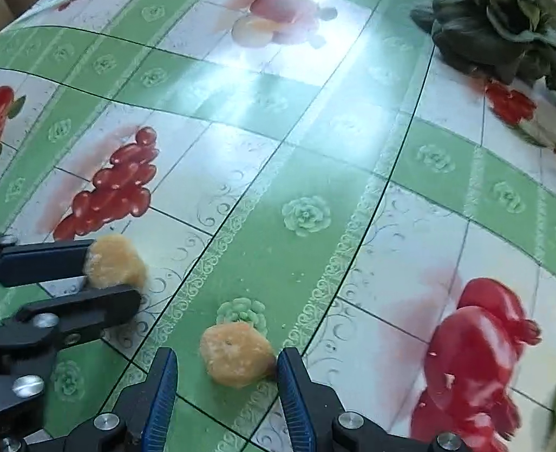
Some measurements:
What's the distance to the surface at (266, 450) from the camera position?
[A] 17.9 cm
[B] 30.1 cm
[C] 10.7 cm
[C] 10.7 cm
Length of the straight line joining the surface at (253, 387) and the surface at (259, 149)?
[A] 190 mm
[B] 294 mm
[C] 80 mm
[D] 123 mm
[D] 123 mm
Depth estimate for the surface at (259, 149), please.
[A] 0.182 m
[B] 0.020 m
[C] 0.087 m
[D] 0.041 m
[A] 0.182 m
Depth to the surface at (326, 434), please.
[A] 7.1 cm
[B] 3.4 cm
[A] 7.1 cm
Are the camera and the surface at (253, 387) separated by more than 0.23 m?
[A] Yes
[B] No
[B] No
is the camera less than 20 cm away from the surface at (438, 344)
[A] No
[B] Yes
[B] Yes
